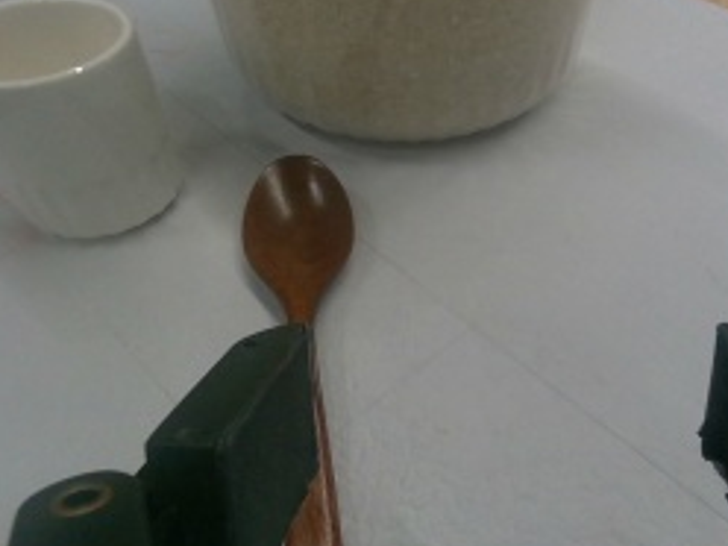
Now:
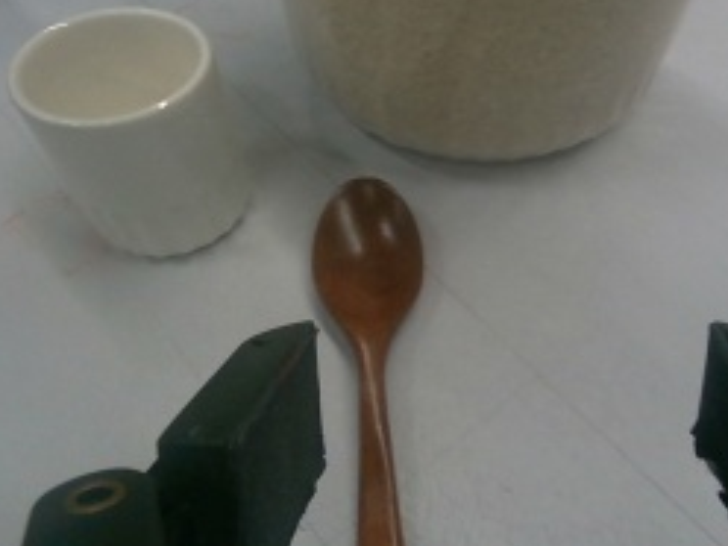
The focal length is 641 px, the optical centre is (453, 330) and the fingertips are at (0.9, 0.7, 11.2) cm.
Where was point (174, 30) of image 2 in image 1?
[97, 12]
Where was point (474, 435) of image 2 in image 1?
[407, 384]
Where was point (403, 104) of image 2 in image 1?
[327, 81]
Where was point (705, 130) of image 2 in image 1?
[628, 110]
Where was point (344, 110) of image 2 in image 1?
[275, 100]
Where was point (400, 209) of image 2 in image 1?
[330, 180]
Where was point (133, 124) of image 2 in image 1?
[50, 86]
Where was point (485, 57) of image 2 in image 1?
[400, 24]
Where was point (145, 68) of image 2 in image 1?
[65, 44]
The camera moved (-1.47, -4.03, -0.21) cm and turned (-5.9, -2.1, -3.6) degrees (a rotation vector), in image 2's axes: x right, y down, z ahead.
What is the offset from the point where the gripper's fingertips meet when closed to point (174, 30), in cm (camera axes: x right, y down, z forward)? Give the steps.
Same point in image 1: (97, 12)
Lens distortion: small
With the camera's turn undone = (97, 12) rotated by (5.9, 2.1, 3.6) degrees = (130, -90)
Parallax in y = -90 - 30 = -120 px
Pixels from centre = -90 - 330 = -420 px
Depth = (focal length × move down - pixels from centre × move ahead) / parallax = (641 × (-4.03) - (-420) × (-0.21)) / (-120) = (-2583.23 - 88.2) / (-120) = -2671.43 / (-120) = 22.3 cm
Right of the camera ≈ -9.8 cm
Down from the camera ≈ -10.5 cm
Offset = (right, down, depth) - fingertips = (-9.8, -10.5, 22.3) - (0.9, 0.7, 11.2) = (-10.7, -11.2, 11.1) cm
Would closing now pinch that exact spot? no
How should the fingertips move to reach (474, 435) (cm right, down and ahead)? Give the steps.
Same point in image 1: (407, 384)
Lens distortion: small
With the camera's turn undone = (407, 384) rotated by (5.9, 2.1, 3.6) degrees = (429, 316)
Parallax in y = 316 - 435 = -119 px
Pixels from centre = 316 - 330 = -14 px
Depth = (focal length × move down - pixels from centre × move ahead) / parallax = (641 × (-4.03) - (-14) × (-0.21)) / (-119) = (-2583.23 - 2.94) / (-119) = -2586.17 / (-119) = 21.7 cm
Right of the camera = (x - centre x) × depth / focal length = (474 - 453) × 21.7 / 641 = 0.7 cm
Down from the camera = (y - centre y) × depth / focal length = (435 - 330) × 21.7 / 641 = 3.6 cm
Offset = (right, down, depth) - fingertips = (0.7, 3.6, 21.7) - (0.9, 0.7, 11.2) = (-0.2, 2.9, 10.5) cm
Would closing now pinch that exact spot? no
